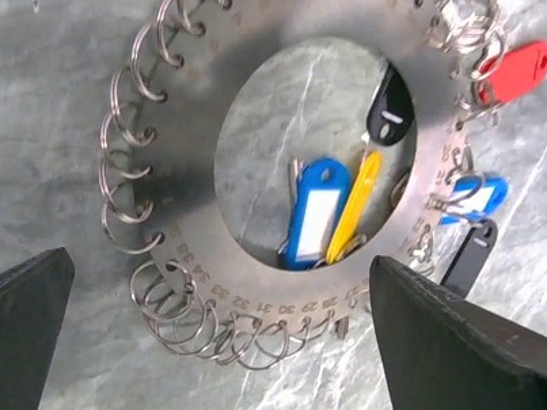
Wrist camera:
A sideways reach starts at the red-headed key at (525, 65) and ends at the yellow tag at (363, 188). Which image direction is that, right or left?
Left.

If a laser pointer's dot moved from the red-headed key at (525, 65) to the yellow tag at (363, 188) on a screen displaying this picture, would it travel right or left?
Left.

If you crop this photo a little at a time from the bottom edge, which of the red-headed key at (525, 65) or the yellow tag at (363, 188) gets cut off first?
The yellow tag.

